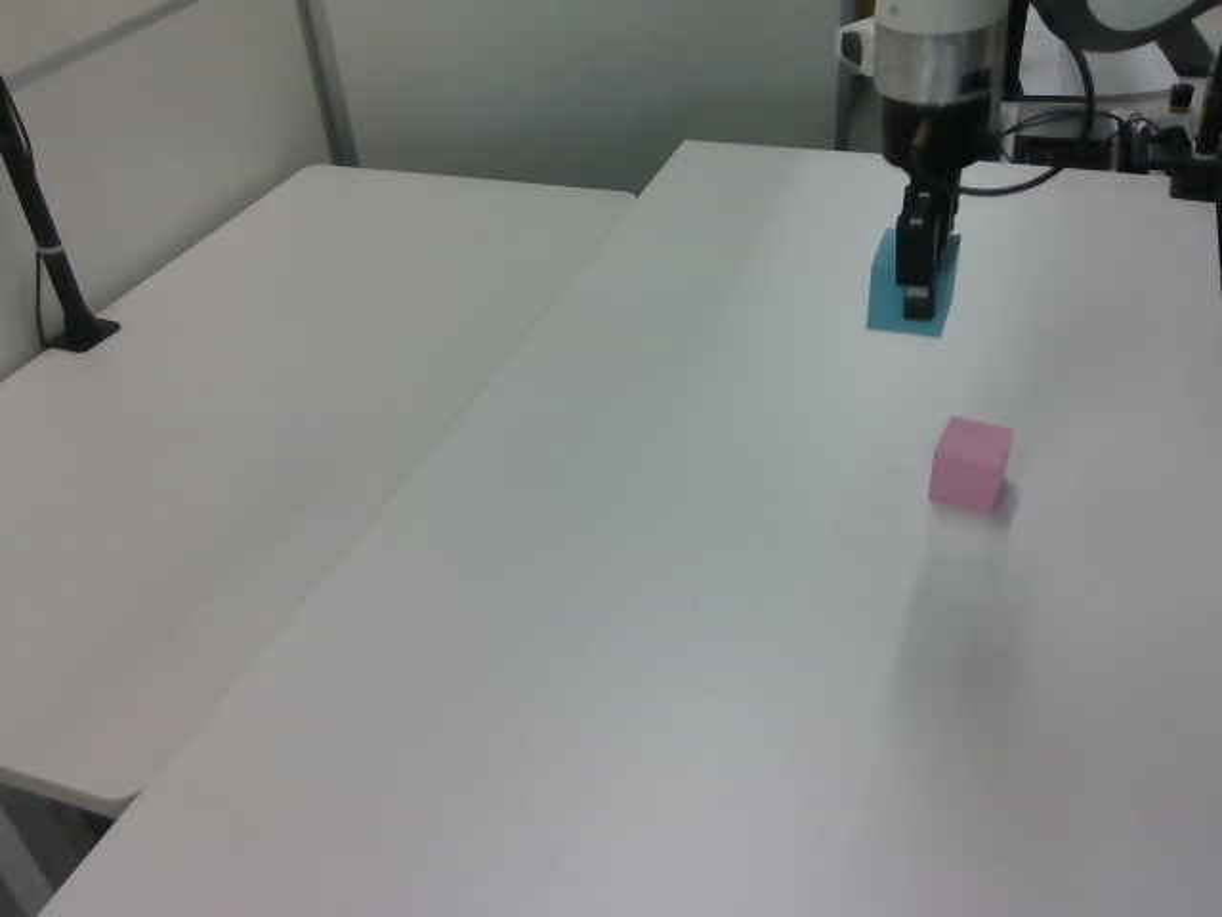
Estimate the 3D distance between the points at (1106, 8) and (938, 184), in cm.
19.1
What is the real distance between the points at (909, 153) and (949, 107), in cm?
4.1
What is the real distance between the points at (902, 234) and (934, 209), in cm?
3.3
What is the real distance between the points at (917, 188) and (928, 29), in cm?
11.7
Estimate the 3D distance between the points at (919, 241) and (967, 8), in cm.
15.9
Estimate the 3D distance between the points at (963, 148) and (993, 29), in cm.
8.3
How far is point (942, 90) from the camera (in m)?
0.786
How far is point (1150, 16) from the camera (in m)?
0.666
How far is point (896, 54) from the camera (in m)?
0.787
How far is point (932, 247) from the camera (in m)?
0.839
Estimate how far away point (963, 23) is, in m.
0.759
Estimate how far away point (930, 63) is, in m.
0.776
